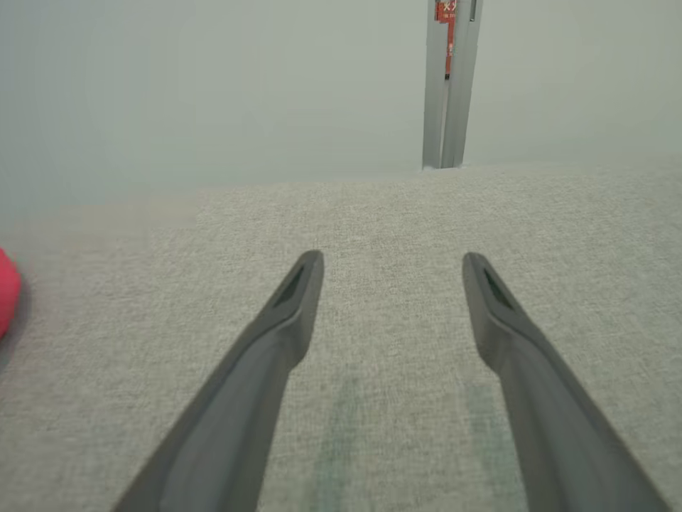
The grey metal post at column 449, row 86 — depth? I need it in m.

0.53 meters

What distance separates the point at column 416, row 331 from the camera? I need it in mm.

153 millimeters

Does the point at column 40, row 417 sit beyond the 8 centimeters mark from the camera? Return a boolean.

true

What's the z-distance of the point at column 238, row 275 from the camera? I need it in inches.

8 inches

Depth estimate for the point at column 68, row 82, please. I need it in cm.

52 centimeters

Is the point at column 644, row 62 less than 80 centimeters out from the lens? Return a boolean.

true

